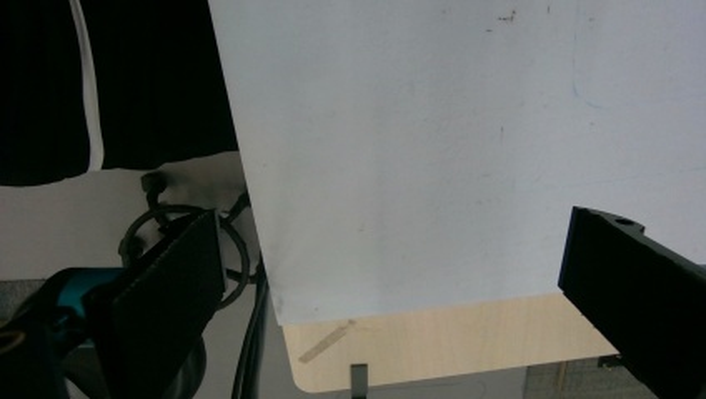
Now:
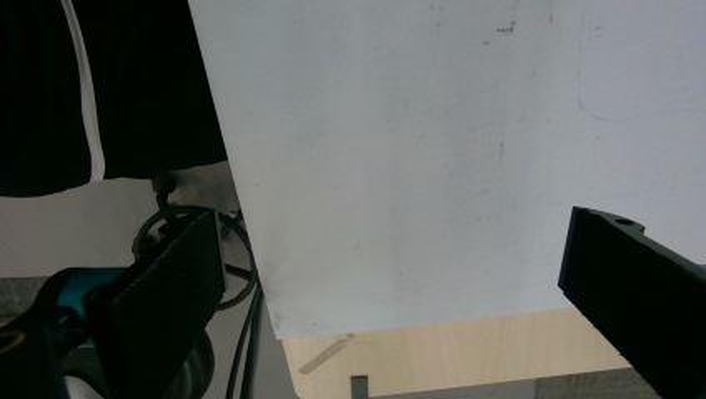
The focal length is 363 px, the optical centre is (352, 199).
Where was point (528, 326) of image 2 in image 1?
[524, 312]
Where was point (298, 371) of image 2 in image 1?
[298, 360]
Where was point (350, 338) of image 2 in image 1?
[351, 324]
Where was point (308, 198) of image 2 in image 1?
[315, 180]
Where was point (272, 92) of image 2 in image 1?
[283, 73]
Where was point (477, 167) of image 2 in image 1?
[478, 150]
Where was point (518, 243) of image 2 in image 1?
[516, 227]
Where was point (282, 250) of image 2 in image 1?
[287, 232]
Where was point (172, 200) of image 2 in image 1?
[162, 199]
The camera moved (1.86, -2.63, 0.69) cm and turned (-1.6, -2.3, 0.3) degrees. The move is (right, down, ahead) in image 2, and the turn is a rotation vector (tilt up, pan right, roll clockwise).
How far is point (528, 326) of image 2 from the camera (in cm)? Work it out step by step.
In image 1: (524, 312)
Lens distortion: small
Without the rotation = (524, 312) rotated by (1.6, 2.3, -0.3) degrees = (541, 302)
Parallax in y = 302 − 326 = -24 px
Pixels from centre = 302 − 199 = 103 px
Depth = (focal length × move down − pixels from centre × move ahead) ÷ parallax = (363 × (-2.63) − 103 × 0.69) ÷ (-24) = (-954.69 − 71.07) ÷ (-24) = -1025.76 ÷ (-24) = 42.7 cm
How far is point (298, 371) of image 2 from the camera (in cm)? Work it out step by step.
In image 1: (298, 360)
Lens distortion: small
Without the rotation = (298, 360) rotated by (1.6, 2.3, -0.3) degrees = (314, 347)
Parallax in y = 347 − 371 = -24 px
Pixels from centre = 347 − 199 = 148 px
Depth = (focal length × move down − pixels from centre × move ahead) ÷ parallax = (363 × (-2.63) − 148 × 0.69) ÷ (-24) = (-954.69 − 102.12) ÷ (-24) = -1056.81 ÷ (-24) = 44.0 cm
